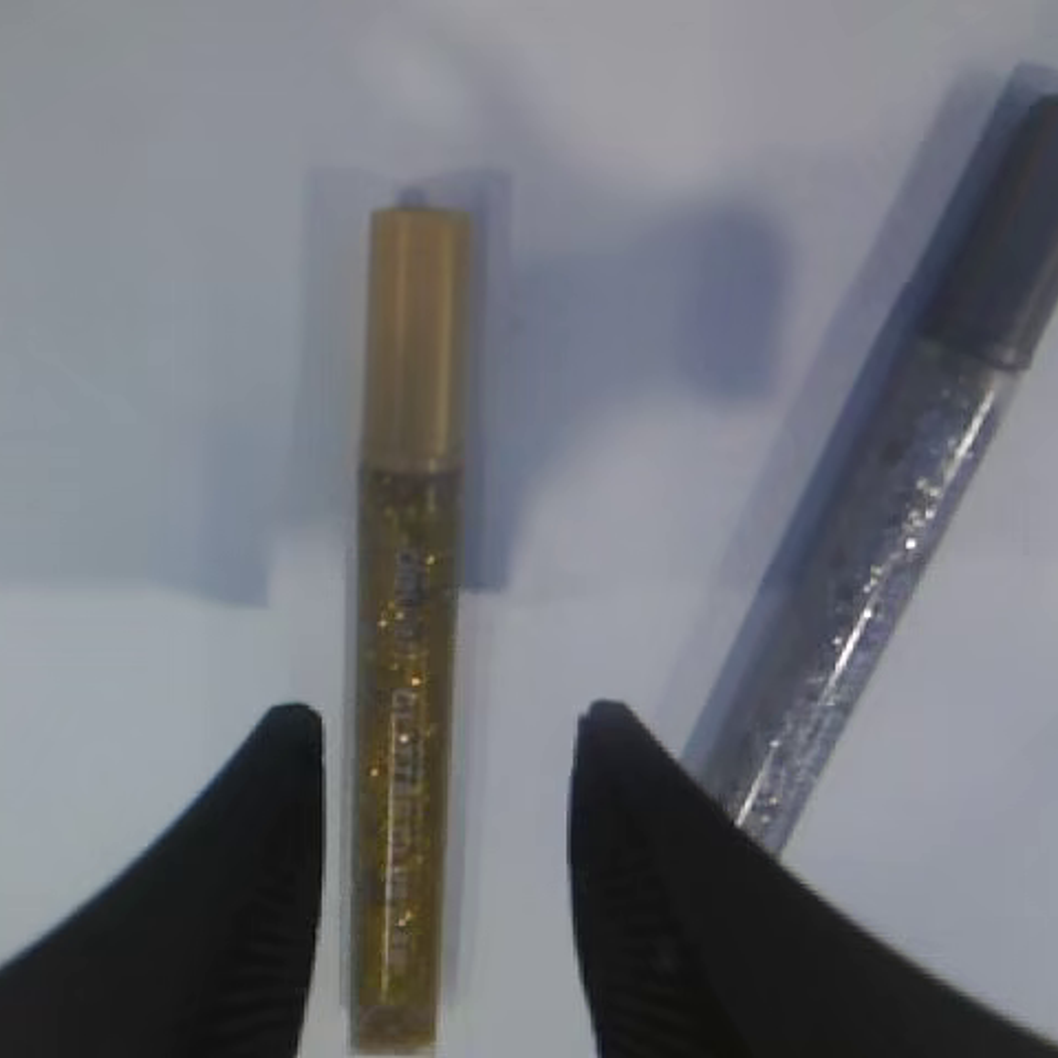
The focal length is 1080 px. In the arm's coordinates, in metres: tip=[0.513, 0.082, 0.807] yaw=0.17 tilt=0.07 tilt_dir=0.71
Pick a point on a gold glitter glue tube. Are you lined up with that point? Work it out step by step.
Gold glitter glue tube: pixel (408, 664)
Spot straight below the gripper: (437, 660)
Gap right in the picture ≈ -0.003 m
Gap up in the picture ≈ -0.001 m
Picture right, in the arm's axes = (cos(yaw), sin(yaw)) = (cos(0.17), sin(0.17)) = (0.986, 0.169)
Picture up, in the arm's axes = (-sin(yaw), cos(yaw)) = (-0.169, 0.986)
Move = gap right · picture right + gap up · picture up = -0.003 · (0.986, 0.169) + (-0.001) · (-0.169, 0.986) = (-0.003, -0.001) m
Target = tip + move = (0.513, 0.082) + (-0.003, -0.001) = (0.510, 0.081) m
Distance to move = √((-0.003)² + (-0.001)²) = 0.003 m
Lined up (within 0.02 m)? 0.003 < 0.02, so yes
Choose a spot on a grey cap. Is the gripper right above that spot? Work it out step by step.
Grey cap: pixel (1030, 232)
Spot straight below the gripper: (437, 660)
Gap right in the picture ≈ 0.074 m
Gap up in the picture ≈ 0.055 m
Picture right, in the arm's axes = (cos(yaw), sin(yaw)) = (cos(0.17), sin(0.17)) = (0.986, 0.169)
Picture up, in the arm's axes = (-sin(yaw), cos(yaw)) = (-0.169, 0.986)
Move = gap right · picture right + gap up · picture up = 0.074 · (0.986, 0.169) + 0.055 · (-0.169, 0.986) = (0.064, 0.067) m
Target = tip + move = (0.513, 0.082) + (0.064, 0.067) = (0.577, 0.149) m
Distance to move = √(0.064² + 0.067²) = 0.093 m
Lined up (within 0.02 m)? 0.093 ≥ 0.02, so no
